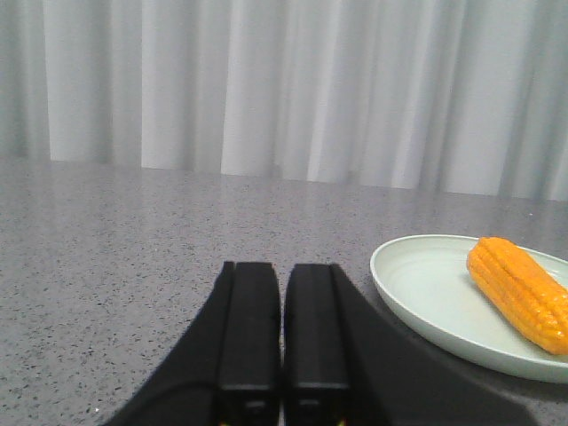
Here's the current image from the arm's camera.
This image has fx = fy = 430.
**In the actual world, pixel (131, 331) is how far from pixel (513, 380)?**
24.3 centimetres.

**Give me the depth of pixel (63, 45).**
67.6 centimetres.

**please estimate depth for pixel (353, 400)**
7.5 centimetres.

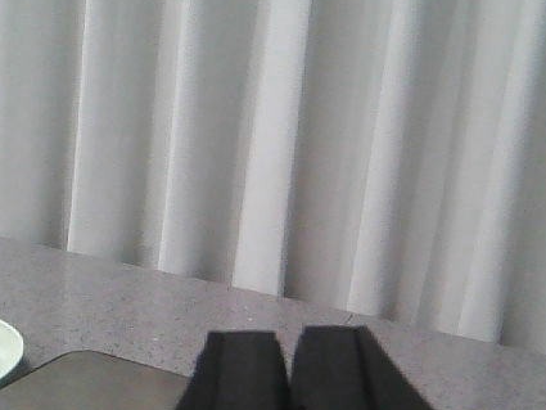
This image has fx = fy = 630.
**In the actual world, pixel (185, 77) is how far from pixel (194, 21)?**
6.8 centimetres.

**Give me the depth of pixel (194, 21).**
76.6 centimetres.

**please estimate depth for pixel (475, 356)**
66.8 centimetres.

